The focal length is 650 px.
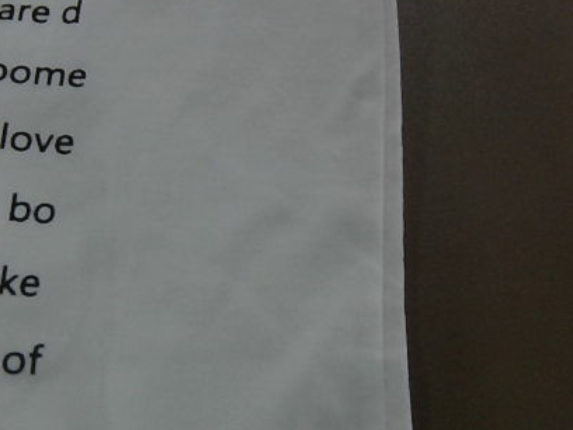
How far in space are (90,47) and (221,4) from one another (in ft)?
0.148

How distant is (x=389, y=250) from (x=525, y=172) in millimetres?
50

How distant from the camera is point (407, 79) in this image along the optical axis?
21.2cm

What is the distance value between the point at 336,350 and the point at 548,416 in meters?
0.063

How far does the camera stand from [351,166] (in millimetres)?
203

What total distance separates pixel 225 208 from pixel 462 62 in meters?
0.091

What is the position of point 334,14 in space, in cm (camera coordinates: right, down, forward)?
(1.6, -6.6, 21.5)

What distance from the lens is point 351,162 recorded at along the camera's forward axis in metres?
0.204

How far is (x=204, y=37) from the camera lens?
211 mm

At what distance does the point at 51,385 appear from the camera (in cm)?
18.1

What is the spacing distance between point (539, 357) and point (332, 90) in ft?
0.332

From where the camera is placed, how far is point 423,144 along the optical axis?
0.207 meters

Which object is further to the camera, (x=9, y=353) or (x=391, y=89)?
(x=391, y=89)

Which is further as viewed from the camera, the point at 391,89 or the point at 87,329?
the point at 391,89

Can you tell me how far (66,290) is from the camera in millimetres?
187

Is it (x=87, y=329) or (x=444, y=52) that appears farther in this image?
(x=444, y=52)

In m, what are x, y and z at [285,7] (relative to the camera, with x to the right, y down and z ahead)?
(0.000, -0.069, 0.215)

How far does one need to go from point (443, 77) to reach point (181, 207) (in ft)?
0.307

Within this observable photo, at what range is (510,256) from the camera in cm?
20.0

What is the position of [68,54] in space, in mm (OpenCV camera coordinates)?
(-71, -52, 205)

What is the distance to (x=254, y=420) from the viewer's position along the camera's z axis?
7.17 inches
